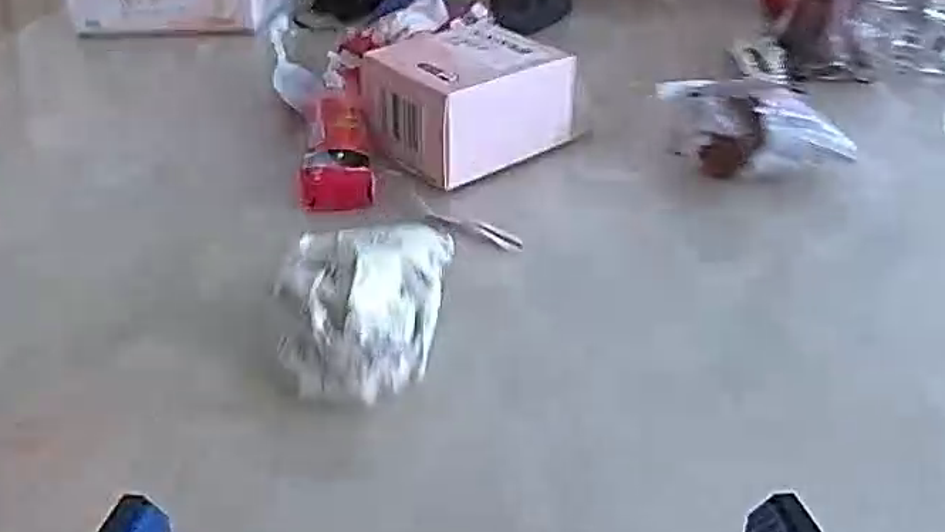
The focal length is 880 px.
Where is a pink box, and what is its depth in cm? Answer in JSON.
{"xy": [471, 100], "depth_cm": 35.4}
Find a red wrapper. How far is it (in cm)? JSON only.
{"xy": [338, 157], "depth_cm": 36.3}
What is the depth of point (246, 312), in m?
0.307
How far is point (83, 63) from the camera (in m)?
0.508
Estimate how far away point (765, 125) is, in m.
0.352
